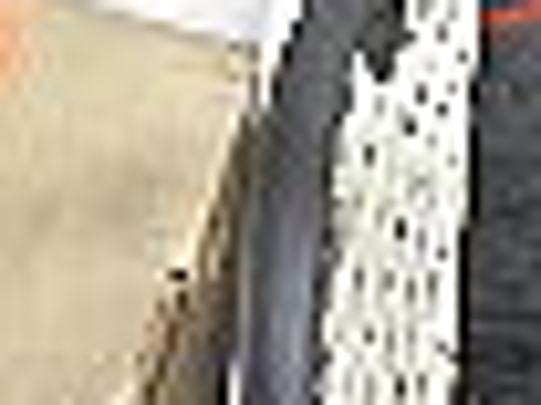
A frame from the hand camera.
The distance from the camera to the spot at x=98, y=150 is 24.5 centimeters.
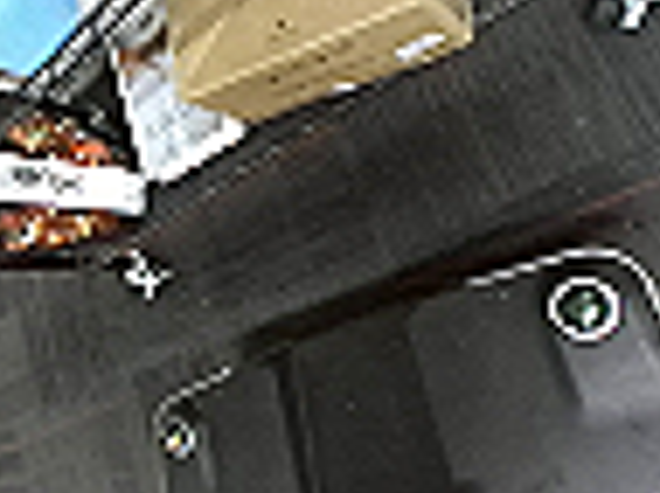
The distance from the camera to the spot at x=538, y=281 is 59.9 centimeters.
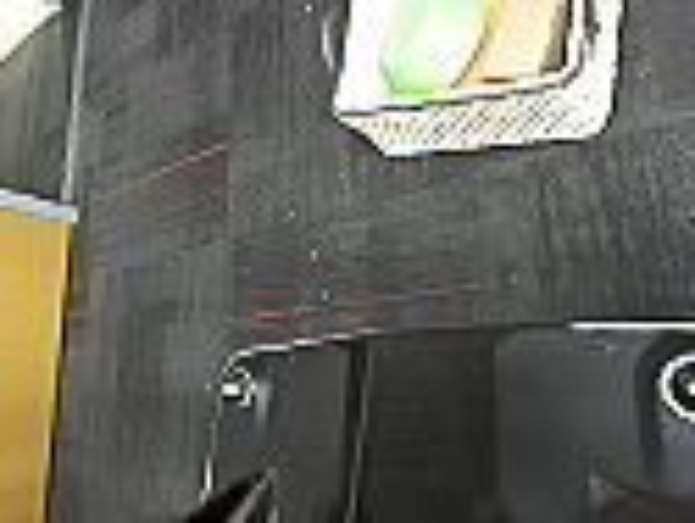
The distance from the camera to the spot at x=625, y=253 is 68.5 centimeters.
